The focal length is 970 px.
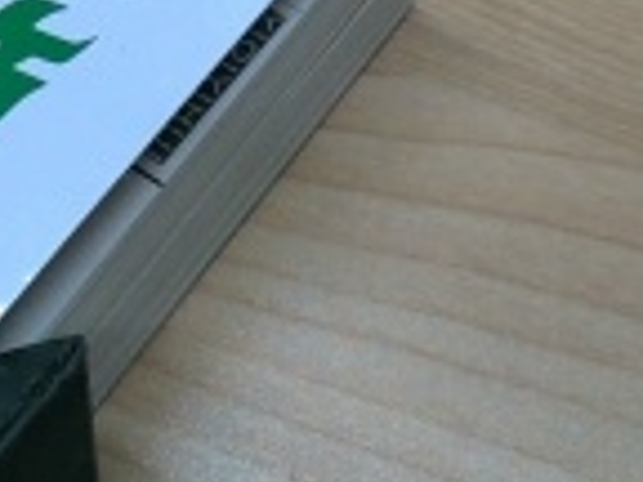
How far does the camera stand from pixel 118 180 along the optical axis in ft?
0.32

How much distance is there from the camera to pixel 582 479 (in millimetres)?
102

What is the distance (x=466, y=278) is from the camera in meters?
0.12

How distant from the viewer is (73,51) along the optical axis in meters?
0.11

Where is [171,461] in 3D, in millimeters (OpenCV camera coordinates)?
(-16, 24, 107)

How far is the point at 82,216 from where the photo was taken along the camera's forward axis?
0.311 feet

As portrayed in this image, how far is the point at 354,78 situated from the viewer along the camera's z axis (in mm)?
133

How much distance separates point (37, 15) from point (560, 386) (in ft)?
0.23

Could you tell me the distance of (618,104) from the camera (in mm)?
129

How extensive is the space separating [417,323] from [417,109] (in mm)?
32

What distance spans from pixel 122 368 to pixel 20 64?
35 millimetres

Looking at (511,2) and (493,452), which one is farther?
(511,2)

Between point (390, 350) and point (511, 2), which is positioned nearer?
point (390, 350)

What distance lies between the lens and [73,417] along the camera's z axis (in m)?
0.08

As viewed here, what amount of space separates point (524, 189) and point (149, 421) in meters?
0.05

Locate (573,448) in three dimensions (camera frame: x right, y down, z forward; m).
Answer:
(0.028, 0.023, 0.104)

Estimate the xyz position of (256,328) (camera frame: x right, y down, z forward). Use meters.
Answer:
(-0.007, 0.010, 0.115)

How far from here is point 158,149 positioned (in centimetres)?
10.4

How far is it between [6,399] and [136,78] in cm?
4.2

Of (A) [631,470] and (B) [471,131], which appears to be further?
(B) [471,131]

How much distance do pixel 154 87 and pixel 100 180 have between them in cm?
1.2
